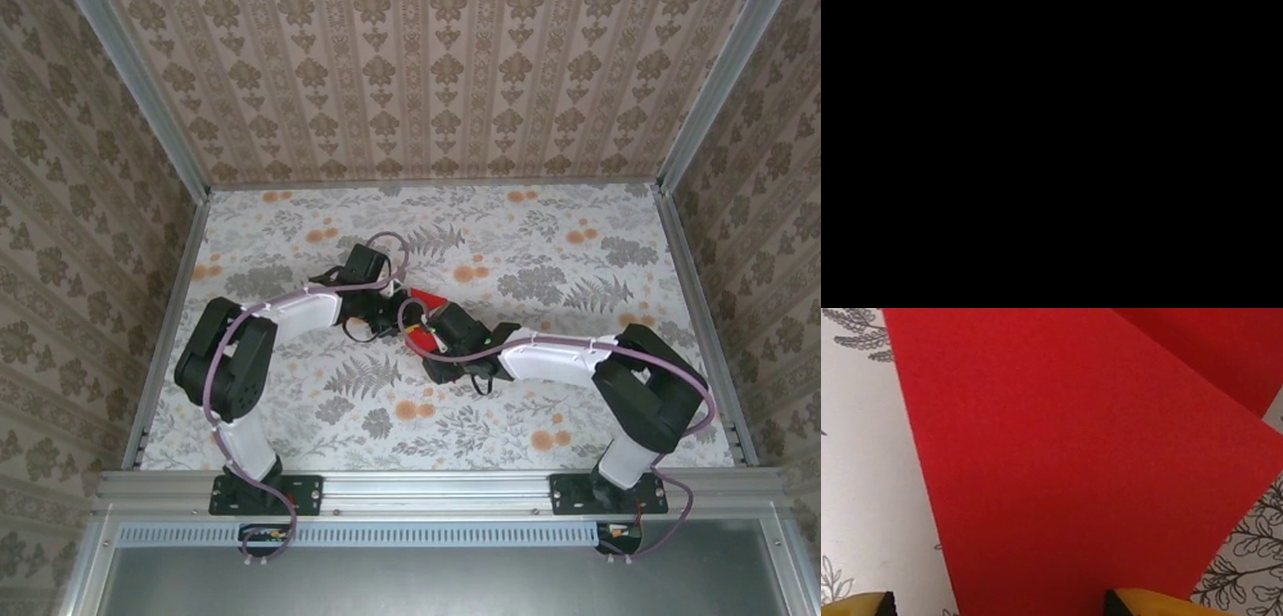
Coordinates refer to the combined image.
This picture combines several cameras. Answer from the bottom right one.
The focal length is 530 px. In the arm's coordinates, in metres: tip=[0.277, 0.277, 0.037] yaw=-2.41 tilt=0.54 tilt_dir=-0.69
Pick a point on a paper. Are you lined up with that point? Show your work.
Paper: pixel (1073, 440)
Spot straight below the gripper: (1006, 598)
Offset right in the picture ≈ 0.013 m
Offset up in the picture ≈ 0.031 m
Picture right, in the arm's axes = (cos(yaw), sin(yaw)) = (cos(-2.41), sin(-2.41)) = (-0.744, -0.668)
Picture up, in the arm's axes = (-sin(yaw), cos(yaw)) = (0.668, -0.744)
Move = offset right * picture right + offset up * picture up = 0.013 * (-0.744, -0.668) + 0.031 * (0.668, -0.744) = (0.011, -0.032) m
New position = tip + move = (0.277, 0.277) + (0.011, -0.032) = (0.288, 0.245) m
Distance to move = sqrt(0.011^2 + (-0.032)^2) = 0.034 m
Lined up (within 0.02 m)? 0.034 >= 0.02, so no
